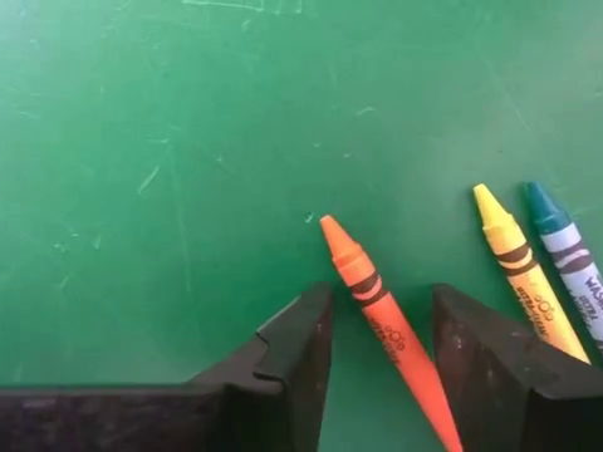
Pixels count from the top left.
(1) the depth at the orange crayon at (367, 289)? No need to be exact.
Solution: around 4 inches
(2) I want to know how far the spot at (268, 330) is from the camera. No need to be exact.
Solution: around 3 inches
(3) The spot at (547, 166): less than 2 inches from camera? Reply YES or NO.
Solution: NO
